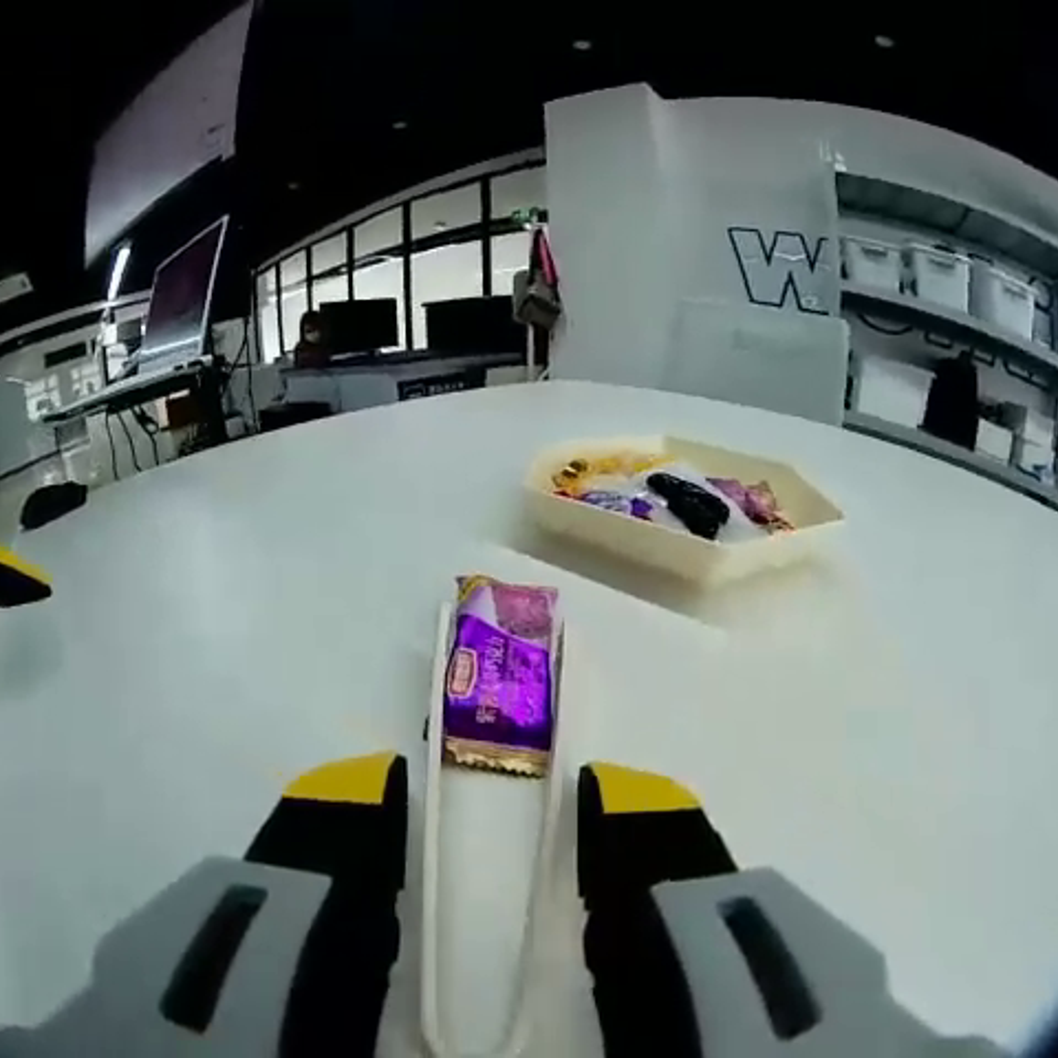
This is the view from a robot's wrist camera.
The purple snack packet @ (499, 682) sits 138mm from the camera.
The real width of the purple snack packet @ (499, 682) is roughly 34mm.
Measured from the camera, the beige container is 186mm away.
